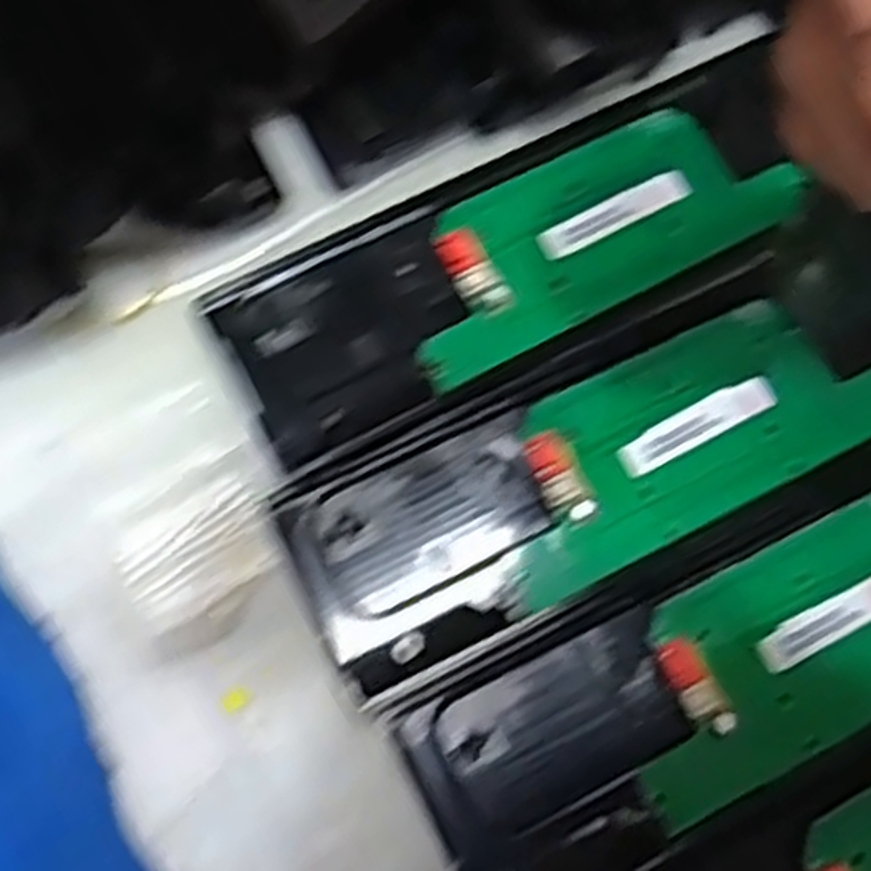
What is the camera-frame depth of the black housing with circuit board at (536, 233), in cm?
35.7
